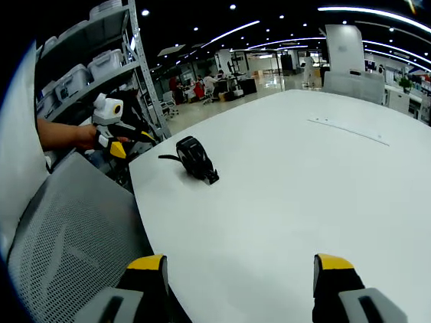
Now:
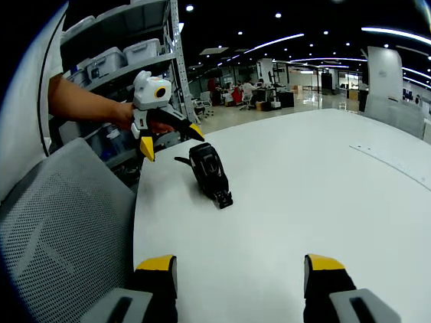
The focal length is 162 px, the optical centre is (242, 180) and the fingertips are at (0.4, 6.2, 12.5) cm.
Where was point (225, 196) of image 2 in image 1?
[212, 174]
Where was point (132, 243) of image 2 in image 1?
[144, 232]
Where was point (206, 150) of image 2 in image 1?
[190, 141]
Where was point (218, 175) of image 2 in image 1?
[203, 160]
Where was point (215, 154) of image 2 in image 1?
[198, 143]
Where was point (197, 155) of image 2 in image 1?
[183, 147]
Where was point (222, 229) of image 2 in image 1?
[212, 209]
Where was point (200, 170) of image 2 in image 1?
[188, 158]
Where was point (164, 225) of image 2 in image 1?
[163, 212]
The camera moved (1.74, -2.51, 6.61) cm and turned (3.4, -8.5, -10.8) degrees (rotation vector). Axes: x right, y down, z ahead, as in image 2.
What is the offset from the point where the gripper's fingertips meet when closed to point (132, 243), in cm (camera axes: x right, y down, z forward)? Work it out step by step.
Match in image 1: (144, 232)
Lens distortion: too large to triangulate
Depth by eye ≈ 23.2 cm
Right of the camera ≈ -20.3 cm
Down from the camera ≈ 11.5 cm
From the fingertips = (right, down, depth) - fingertips = (-20.3, 11.5, 23.2) - (0.4, 6.2, 12.5) = (-20.7, 5.3, 10.7) cm
Would closing now pinch that exact spot? no
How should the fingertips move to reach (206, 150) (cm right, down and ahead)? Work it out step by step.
Match in image 1: (190, 141)
Lens distortion: too large to triangulate
Depth by eye ≈ 26.9 cm
Right of the camera ≈ -6.1 cm
Down from the camera ≈ -5.2 cm
From the fingertips = (right, down, depth) - fingertips = (-6.1, -5.2, 26.9) - (0.4, 6.2, 12.5) = (-6.5, -11.4, 14.4) cm
Would closing now pinch that exact spot? no
